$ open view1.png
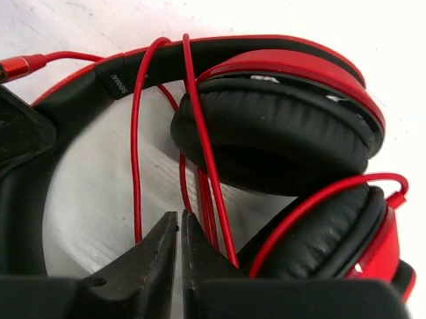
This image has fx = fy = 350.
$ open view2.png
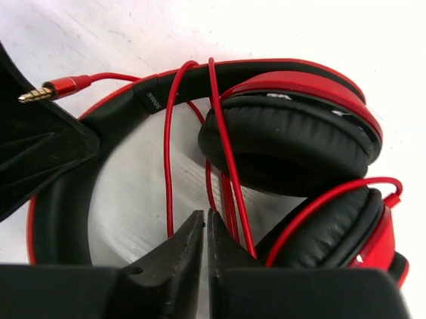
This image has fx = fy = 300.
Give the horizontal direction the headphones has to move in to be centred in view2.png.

Left

